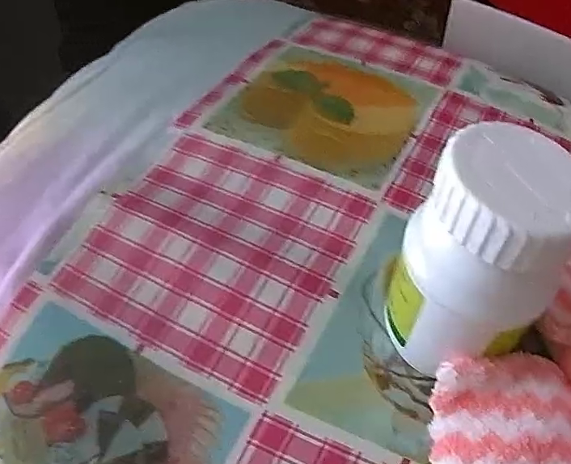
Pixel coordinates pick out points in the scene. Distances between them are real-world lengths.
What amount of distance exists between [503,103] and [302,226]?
17.9 cm

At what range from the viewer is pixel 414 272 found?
16.3 centimetres

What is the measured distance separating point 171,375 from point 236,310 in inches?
1.61

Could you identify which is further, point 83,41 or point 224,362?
point 83,41

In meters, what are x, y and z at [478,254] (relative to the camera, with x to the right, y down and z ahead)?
(0.055, 0.005, 0.135)

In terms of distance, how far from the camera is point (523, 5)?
1.173 ft

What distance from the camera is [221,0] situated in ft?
1.377

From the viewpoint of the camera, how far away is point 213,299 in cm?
22.3

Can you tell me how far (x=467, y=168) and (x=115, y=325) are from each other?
16.1cm

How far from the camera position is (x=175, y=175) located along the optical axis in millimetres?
272

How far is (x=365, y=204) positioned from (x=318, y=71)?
126mm

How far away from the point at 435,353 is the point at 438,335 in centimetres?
1.3

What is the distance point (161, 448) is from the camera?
0.181 m

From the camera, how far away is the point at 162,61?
0.352m

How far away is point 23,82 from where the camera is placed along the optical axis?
0.623m

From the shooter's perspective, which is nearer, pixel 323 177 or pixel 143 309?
pixel 143 309

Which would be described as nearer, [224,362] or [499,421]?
[499,421]

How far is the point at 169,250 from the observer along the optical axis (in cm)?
23.9

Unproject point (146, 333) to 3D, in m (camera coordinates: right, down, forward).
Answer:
(-0.062, 0.042, 0.212)

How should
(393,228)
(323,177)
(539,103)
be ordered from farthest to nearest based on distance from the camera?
(539,103) > (323,177) > (393,228)

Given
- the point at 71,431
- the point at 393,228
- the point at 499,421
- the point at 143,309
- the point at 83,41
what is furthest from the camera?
the point at 83,41

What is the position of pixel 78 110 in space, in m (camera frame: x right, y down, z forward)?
(-0.143, -0.091, 0.320)

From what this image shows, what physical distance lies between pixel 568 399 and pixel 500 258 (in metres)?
0.079
